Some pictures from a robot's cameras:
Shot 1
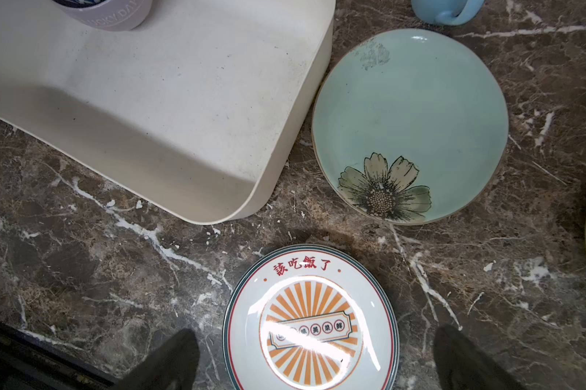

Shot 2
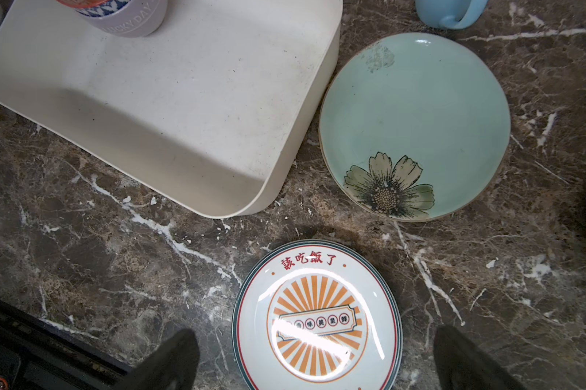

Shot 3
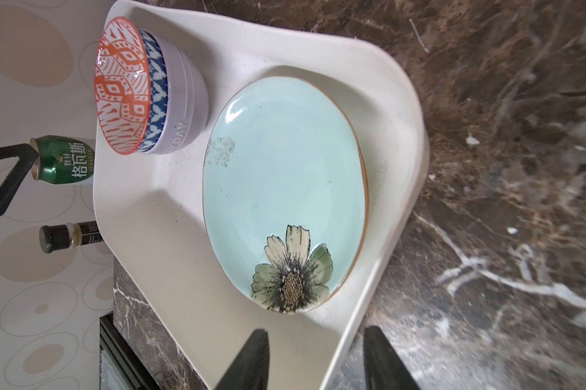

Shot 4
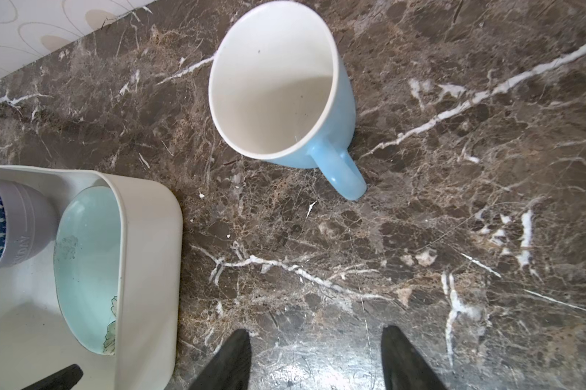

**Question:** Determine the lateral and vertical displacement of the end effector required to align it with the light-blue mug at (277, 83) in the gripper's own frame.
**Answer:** Go 28 mm to the left and 79 mm up.

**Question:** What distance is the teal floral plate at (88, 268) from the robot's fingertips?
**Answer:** The gap is 408 mm.

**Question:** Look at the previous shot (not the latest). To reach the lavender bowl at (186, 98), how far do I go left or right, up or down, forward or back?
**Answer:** Travel 124 mm to the left, 65 mm up and 195 mm forward.

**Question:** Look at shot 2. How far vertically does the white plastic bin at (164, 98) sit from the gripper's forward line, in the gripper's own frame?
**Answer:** 56 mm up.

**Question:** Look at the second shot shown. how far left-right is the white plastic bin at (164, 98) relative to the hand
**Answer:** Probably 202 mm to the left.

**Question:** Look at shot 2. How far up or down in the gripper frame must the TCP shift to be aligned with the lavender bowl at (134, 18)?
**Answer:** Target offset 139 mm up.

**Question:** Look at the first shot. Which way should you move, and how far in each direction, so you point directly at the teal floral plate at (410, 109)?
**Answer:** The offset is 108 mm to the right and 51 mm up.

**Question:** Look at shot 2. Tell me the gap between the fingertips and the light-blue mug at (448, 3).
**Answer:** Something like 316 mm.

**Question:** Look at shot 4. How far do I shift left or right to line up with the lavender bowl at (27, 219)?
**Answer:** Probably 378 mm to the left.

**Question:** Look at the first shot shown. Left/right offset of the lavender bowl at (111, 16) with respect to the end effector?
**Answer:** It's 229 mm to the left.

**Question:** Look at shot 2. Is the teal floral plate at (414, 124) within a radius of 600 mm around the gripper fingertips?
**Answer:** Yes.

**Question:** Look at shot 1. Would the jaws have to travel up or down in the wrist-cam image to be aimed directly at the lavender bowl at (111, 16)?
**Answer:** The gripper should go up.

